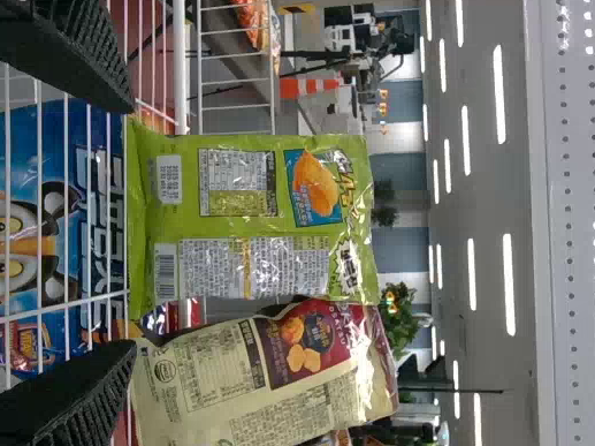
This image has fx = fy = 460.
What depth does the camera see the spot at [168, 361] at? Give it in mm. roughly 355 mm
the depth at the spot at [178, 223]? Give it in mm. roughly 364 mm
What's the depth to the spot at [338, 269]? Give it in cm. roughly 40.5 cm
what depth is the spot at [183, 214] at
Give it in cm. roughly 36.5 cm
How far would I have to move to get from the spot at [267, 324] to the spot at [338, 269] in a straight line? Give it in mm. roughly 79 mm
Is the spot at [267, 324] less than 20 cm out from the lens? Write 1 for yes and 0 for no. 0
